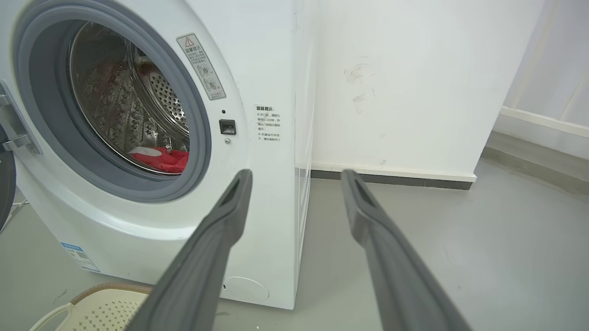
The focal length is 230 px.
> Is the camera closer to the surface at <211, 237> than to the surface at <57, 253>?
yes
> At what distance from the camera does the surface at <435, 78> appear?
roughly 0.756 meters
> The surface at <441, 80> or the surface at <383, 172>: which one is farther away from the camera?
the surface at <383, 172>
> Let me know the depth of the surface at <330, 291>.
roughly 0.598 meters
